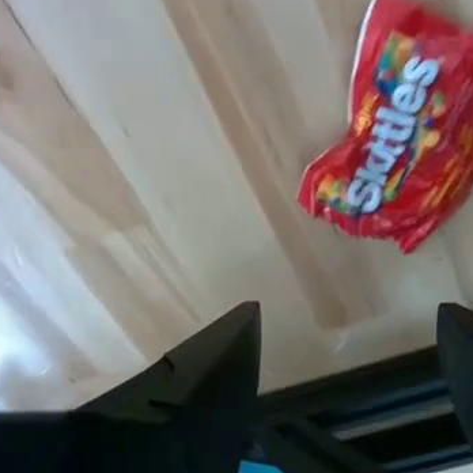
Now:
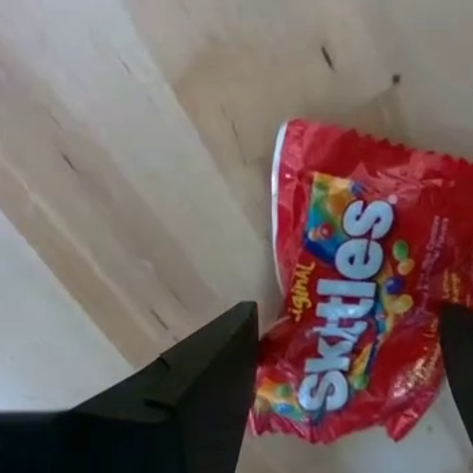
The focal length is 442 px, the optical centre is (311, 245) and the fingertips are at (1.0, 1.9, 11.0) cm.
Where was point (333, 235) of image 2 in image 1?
[395, 78]
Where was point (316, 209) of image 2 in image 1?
[386, 57]
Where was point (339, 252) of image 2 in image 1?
[396, 90]
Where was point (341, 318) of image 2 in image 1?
[388, 139]
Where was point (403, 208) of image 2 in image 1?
[446, 68]
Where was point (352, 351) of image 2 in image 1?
[389, 172]
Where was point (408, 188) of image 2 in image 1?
[453, 54]
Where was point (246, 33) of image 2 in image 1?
out of view
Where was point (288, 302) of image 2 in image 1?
[355, 123]
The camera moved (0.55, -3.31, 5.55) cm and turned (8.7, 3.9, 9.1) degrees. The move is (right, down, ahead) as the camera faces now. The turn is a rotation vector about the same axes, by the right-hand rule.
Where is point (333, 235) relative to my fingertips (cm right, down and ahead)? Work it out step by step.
In image 1: (395, 78)
Lens distortion: small
Corrected for the turn = (395, 78) rotated by (-8.7, -3.9, -9.1) degrees = (340, 144)
Disparity in y = 144 - 235 = -91 px
Pixels from centre = 144 - 245 = -101 px
Depth = (focal length × move down - pixels from centre × move ahead) / disparity = (442 × (-3.31) - (-101) × 5.55) / (-91) = (-1463.02 - (-560.55)) / (-91) = -902.47 / (-91) = 9.9 cm
Right of the camera = (x - centre x) × depth / focal length = (333 - 311) × 9.9 / 442 = 0.5 cm
Down from the camera = (y - centre y) × depth / focal length = (235 - 245) × 9.9 / 442 = -0.2 cm
From the fingertips = (right, down, depth) - fingertips = (0.5, -0.2, 9.9) - (1.0, 1.9, 11.0) = (-0.5, -2.1, -1.1) cm
Between the fingers? no
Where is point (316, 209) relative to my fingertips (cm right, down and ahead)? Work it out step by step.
In image 1: (386, 57)
Lens distortion: small
Corrected for the turn = (386, 57) rotated by (-8.7, -3.9, -9.1) degrees = (329, 126)
Disparity in y = 126 - 209 = -83 px
Pixels from centre = 126 - 245 = -119 px
Depth = (focal length × move down - pixels from centre × move ahead) / disparity = (442 × (-3.31) - (-119) × 5.55) / (-83) = (-1463.02 - (-660.45)) / (-83) = -802.57 / (-83) = 9.7 cm
Right of the camera = (x - centre x) × depth / focal length = (316 - 311) × 9.7 / 442 = 0.1 cm
Down from the camera = (y - centre y) × depth / focal length = (209 - 245) × 9.7 / 442 = -0.8 cm
From the fingertips = (right, down, depth) - fingertips = (0.1, -0.8, 9.7) - (1.0, 1.9, 11.0) = (-0.9, -2.7, -1.3) cm
Between the fingers? no
